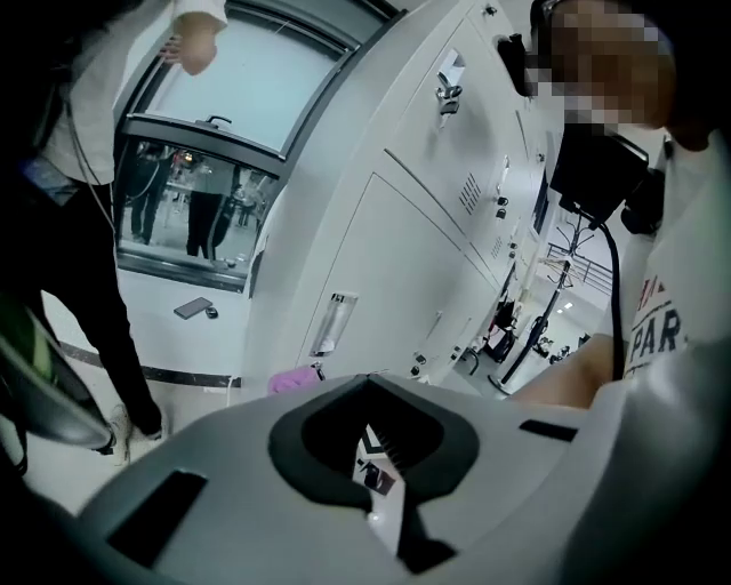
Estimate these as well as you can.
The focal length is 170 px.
Q: distance camera the cloth at (292, 379)
(in mm) Answer in JSON.
A: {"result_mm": 219}
Q: distance camera point (427, 336)
(in mm) Answer in JSON.
A: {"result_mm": 438}
Q: distance camera point (464, 337)
(in mm) Answer in JSON.
A: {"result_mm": 684}
Q: distance camera point (232, 301)
(in mm) Answer in JSON.
A: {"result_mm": 703}
Q: distance camera point (274, 191)
(in mm) Answer in JSON.
A: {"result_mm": 694}
